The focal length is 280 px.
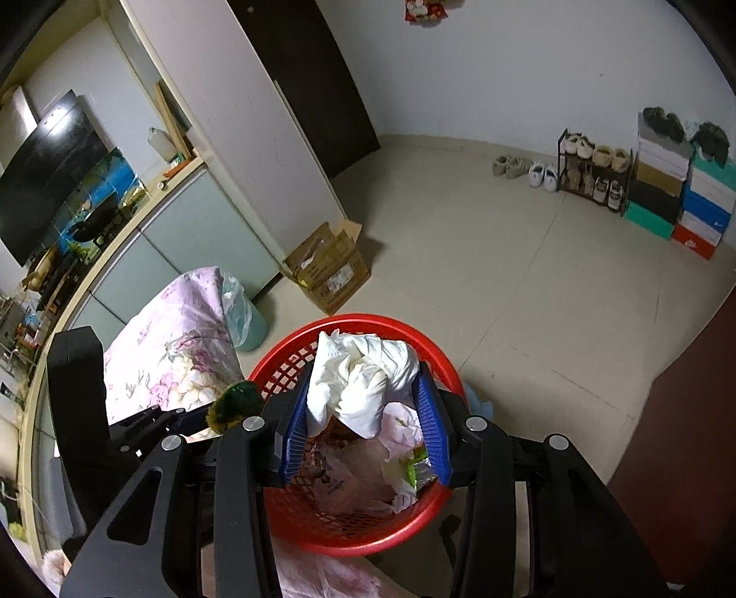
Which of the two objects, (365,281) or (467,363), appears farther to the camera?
(365,281)

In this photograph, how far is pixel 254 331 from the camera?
117.1 centimetres

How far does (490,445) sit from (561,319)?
38.49 inches

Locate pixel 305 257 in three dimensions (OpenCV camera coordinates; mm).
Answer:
(-245, -184, 1137)

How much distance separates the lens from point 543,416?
658 mm

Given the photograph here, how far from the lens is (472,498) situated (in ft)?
0.16

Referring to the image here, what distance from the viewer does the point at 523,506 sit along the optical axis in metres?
0.52

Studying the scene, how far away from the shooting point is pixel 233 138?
29.60 inches

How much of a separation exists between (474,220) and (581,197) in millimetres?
634

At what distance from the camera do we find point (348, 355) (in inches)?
4.40

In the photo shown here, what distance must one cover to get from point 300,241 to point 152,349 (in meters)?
0.86

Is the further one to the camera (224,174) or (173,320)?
(224,174)

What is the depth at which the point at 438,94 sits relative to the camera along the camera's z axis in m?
1.44

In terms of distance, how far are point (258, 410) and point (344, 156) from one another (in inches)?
87.26

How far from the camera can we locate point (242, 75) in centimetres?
64.4

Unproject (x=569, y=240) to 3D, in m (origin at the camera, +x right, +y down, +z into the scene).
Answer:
(0.874, -0.265, 0.964)

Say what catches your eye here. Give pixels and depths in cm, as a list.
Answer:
- crumpled white bag (364,382): 10.1 cm

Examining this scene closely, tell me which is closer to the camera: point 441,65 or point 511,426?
point 511,426
